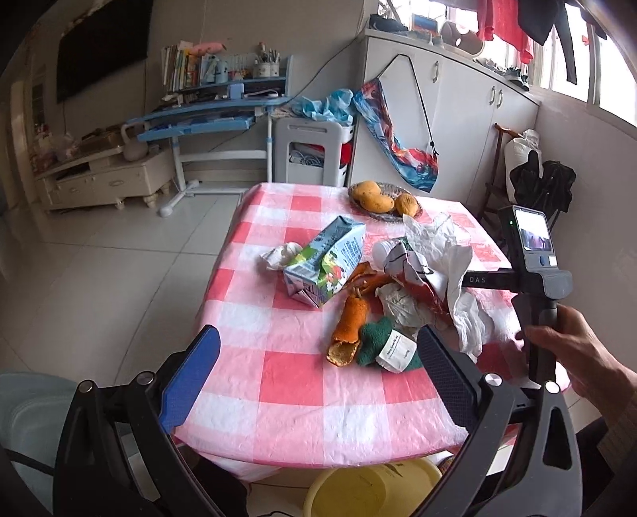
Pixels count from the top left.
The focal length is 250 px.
> Of the two, the spot at pixel (314, 283) and the small tissue wad at (278, 254), which one is farther back?
the small tissue wad at (278, 254)
> Compute the depth of the milk carton in camera coordinates. (in cm)
approx. 26.1cm
> Find a white label and give the pixel.
(384, 346)
